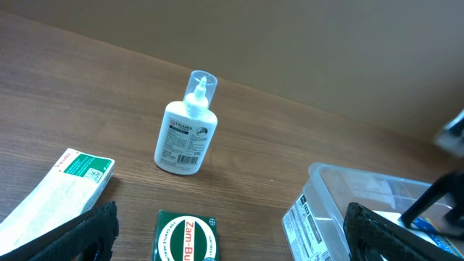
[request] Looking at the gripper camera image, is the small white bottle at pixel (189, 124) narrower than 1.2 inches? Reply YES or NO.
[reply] NO.
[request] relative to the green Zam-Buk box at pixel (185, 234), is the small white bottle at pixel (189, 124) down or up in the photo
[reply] Up.
